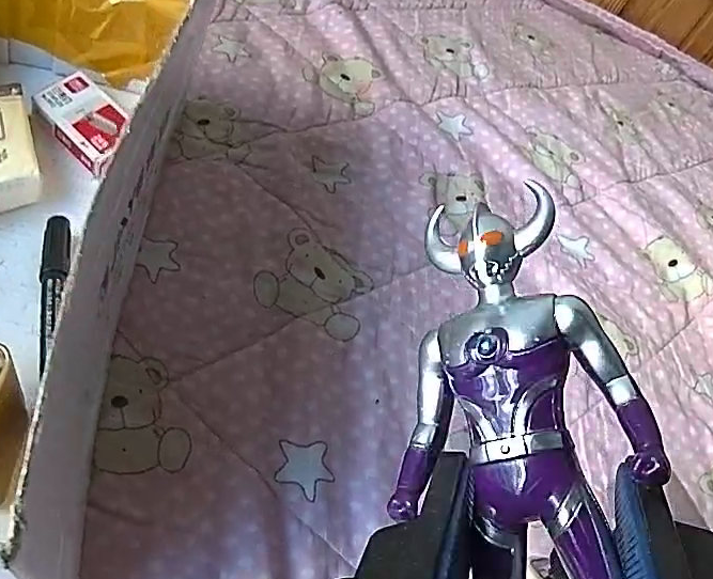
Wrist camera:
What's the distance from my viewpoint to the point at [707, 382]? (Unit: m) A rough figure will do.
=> That's 0.39 m.
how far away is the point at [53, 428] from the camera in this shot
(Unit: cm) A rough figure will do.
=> 16 cm or so.
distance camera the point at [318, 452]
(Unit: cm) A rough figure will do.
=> The depth is 29 cm.
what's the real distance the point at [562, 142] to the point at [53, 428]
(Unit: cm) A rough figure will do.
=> Close to 45 cm.
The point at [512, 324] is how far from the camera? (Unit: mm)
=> 109 mm, roughly.
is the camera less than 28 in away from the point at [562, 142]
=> yes
